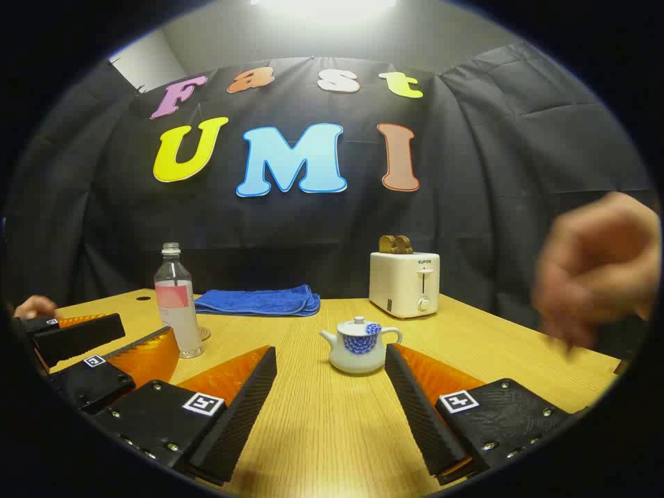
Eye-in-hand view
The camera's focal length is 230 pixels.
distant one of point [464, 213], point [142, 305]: Point [464, 213].
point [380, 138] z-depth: 698 millimetres.
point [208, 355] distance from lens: 270 millimetres.
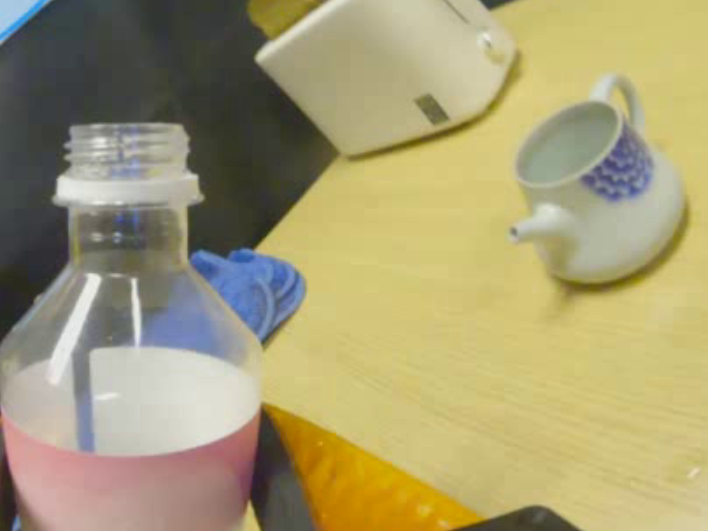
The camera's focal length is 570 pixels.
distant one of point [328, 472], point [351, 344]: Point [351, 344].
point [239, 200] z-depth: 589 millimetres.
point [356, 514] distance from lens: 104 millimetres.
